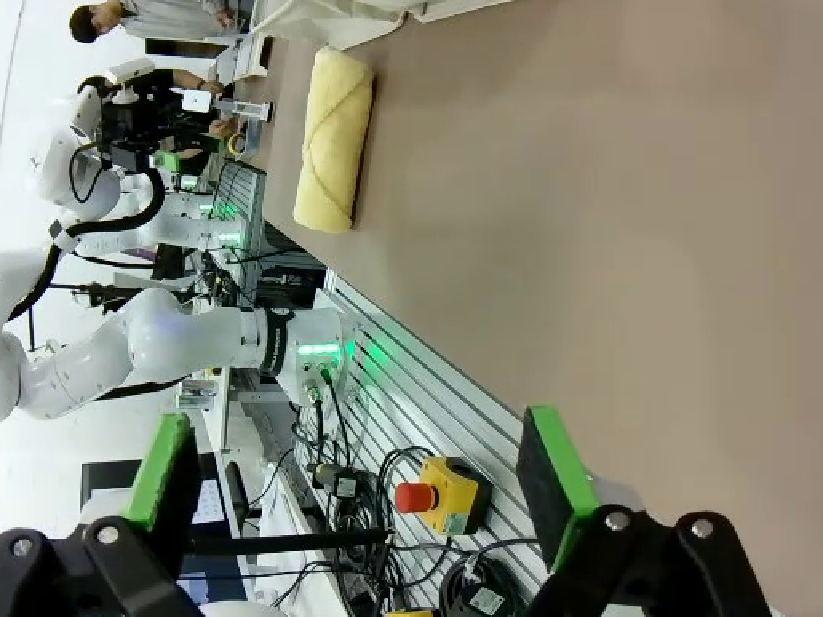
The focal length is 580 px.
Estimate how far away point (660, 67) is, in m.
0.306
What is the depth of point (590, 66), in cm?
36.3
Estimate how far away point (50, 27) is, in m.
4.583
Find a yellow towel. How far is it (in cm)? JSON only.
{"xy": [339, 101], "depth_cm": 67.2}
